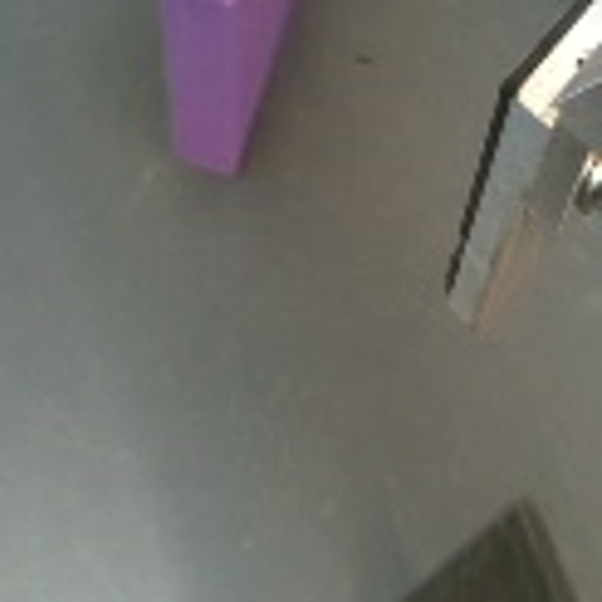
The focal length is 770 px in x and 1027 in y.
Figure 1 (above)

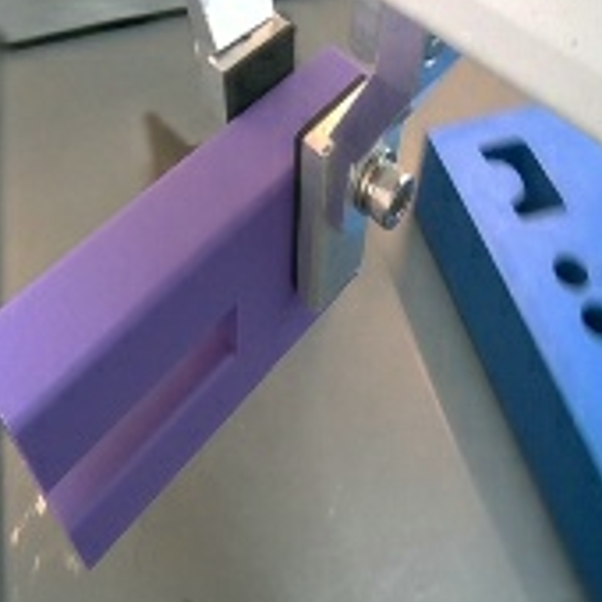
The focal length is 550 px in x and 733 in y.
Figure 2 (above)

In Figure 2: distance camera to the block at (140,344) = 10.6cm
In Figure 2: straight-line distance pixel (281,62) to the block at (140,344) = 6.5cm
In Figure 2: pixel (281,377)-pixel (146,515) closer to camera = pixel (146,515)
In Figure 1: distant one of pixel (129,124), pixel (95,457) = pixel (129,124)
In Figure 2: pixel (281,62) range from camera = 13.7cm
